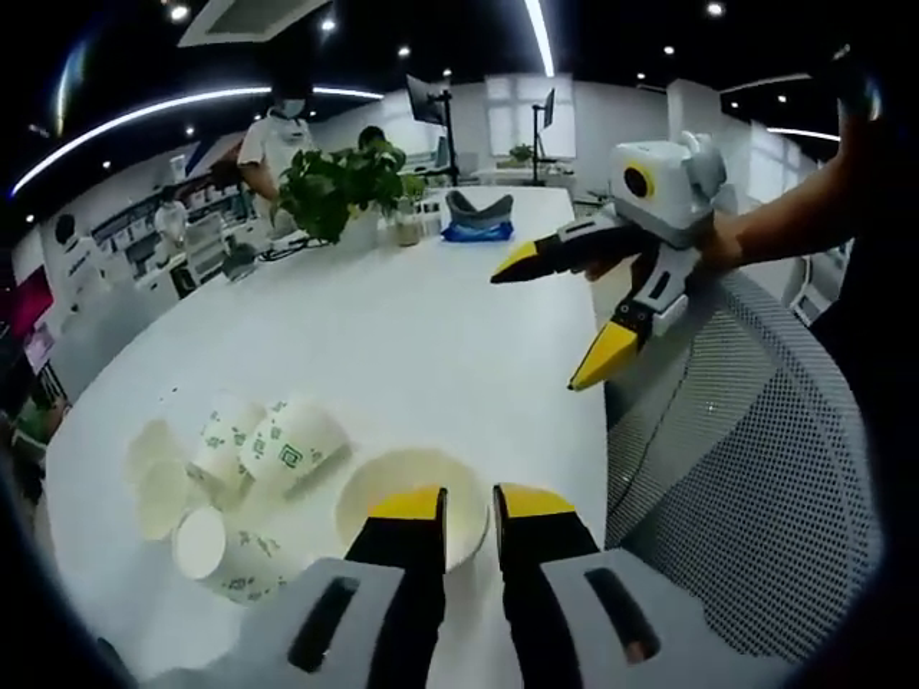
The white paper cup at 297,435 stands 2.6 inches high.
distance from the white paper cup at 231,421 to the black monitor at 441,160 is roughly 89.6 inches
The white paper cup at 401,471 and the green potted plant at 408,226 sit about 27.2 inches from each other.
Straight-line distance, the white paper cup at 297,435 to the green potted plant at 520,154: 172.6 inches.
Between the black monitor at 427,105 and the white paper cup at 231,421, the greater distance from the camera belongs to the black monitor.
